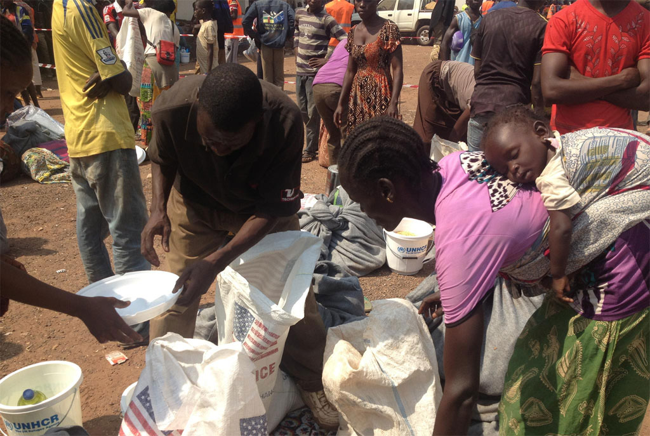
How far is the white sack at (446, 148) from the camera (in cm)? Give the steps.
Edges: (430, 148), (467, 148)
True size ≈ 31.4 cm
Size in the image = 467 − 430 = 37 px
Focal length ≈ 540 px
Distance = focal length × true size ÷ size in the image = 540 × 31.4 ÷ 37 = 458.3 cm
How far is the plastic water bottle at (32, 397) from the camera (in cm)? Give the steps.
Edges: (18, 400), (47, 397)
True size ≈ 12.1 cm
Size in the image = √((47 − 18)² + (400 − 397)²) = 29 px
Distance = focal length × true size ÷ size in the image = 540 × 12.1 ÷ 29 = 225.3 cm
